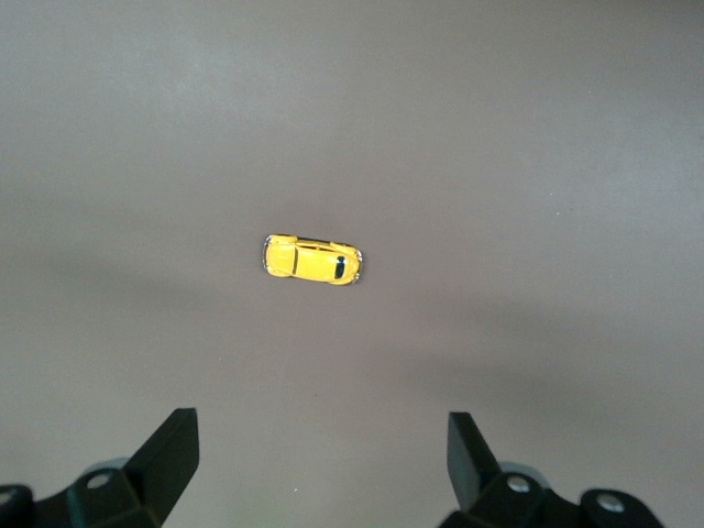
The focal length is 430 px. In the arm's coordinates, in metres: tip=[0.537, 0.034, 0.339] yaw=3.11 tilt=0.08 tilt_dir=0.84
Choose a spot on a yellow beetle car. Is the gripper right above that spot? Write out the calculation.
Yellow beetle car: pixel (333, 263)
Going straight down, the gripper lands at: (357, 267)
Offset right in the image ≈ -0.025 m
Offset up in the image ≈ 0.007 m
Image right, in the arm's axes = (cos(yaw), sin(yaw)) = (cos(3.11), sin(3.11)) = (-1.000, 0.032)
Image up, in the arm's axes = (-sin(yaw), cos(yaw)) = (-0.032, -1.000)
Move = offset right × image right + offset up × image up = -0.025 × (-1.000, 0.032) + 0.007 × (-0.032, -1.000) = (0.025, -0.008) m
Goal = tip + move = (0.537, 0.034) + (0.025, -0.008) = (0.562, 0.026) m
Distance to move = √(0.025² + (-0.008)²) = 0.026 m
Lined up (within 0.02 m)? 0.026 ≥ 0.02, so no
